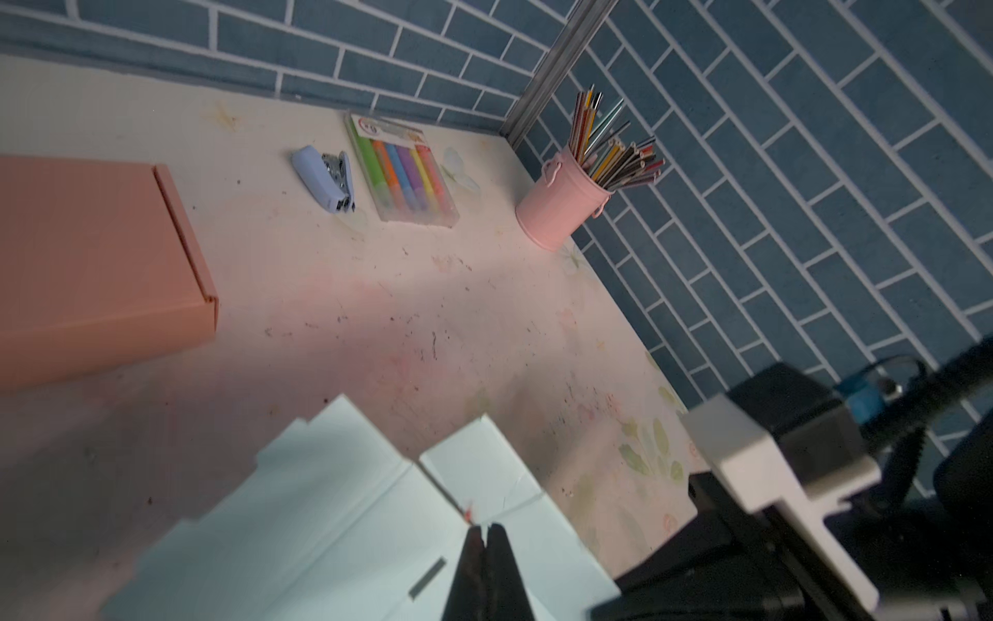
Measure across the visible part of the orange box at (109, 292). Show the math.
Physical size ≈ 11.7 cm
Edge pixels: (109, 162), (109, 367)
Apparent size = 367 - 162 = 205 px
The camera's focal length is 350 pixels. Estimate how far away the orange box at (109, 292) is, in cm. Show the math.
Distance from the camera = focal length · physical size / apparent size = 350 · 11.7 / 205 = 20.0 cm
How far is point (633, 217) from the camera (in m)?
0.613
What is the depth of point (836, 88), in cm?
42.4
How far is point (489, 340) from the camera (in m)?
0.386
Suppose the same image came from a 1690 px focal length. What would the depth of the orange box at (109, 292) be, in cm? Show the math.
Distance from the camera = focal length · physical size / apparent size = 1690 · 11.7 / 205 = 96.5 cm
